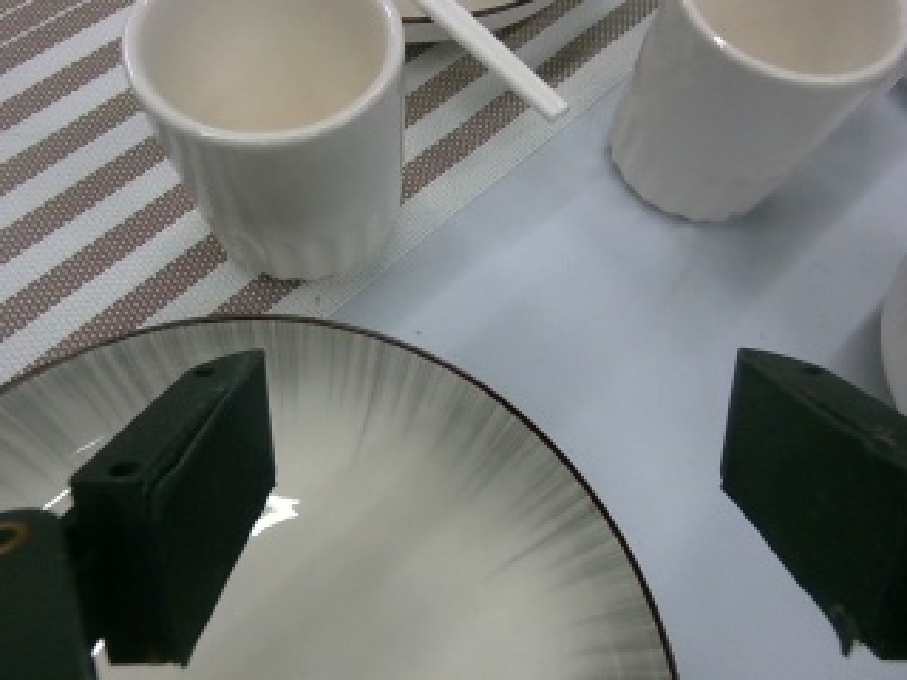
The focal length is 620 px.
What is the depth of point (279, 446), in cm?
15.9
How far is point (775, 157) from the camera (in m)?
0.18
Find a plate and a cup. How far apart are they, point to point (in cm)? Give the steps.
Plate: at (435, 565), depth: about 15.4 cm
Cup: at (265, 77), depth: about 17.3 cm
Difference in the image plane: about 14.0 cm
Depth difference = 17.3 - 15.4 = 1.9 cm
Straight-line distance = sqrt(difference in the image plane^2 + depth difference^2) = sqrt(14.0^2 + 1.9^2) = 14.1 cm
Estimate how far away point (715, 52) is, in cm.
15.3
